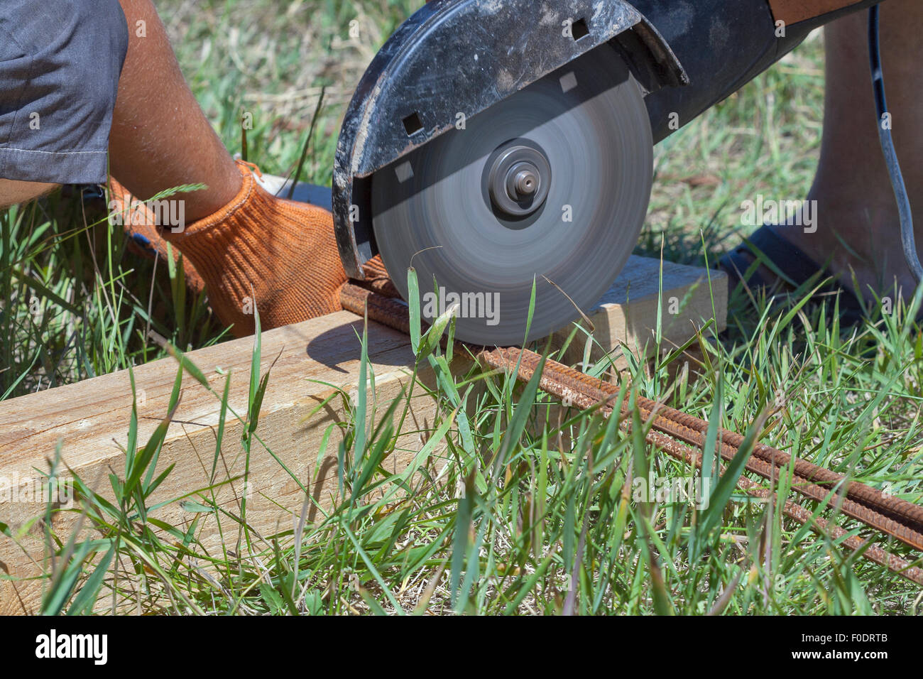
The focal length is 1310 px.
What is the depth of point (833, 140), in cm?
124.1
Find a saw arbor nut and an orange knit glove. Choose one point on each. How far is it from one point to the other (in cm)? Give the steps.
Saw arbor nut: at (517, 177), depth ≈ 89.4 cm
Orange knit glove: at (254, 255), depth ≈ 103.3 cm
Difference across the image ≈ 20.7 cm
Depth difference = 103.3 - 89.4 = 13.9 cm
Straight-line distance = √(difference across the image² + depth difference²) = √(20.7² + 13.9²) = 24.9 cm
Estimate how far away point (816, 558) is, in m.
0.806
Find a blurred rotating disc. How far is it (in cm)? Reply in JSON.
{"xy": [525, 203], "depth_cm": 90.9}
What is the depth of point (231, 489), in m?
0.854
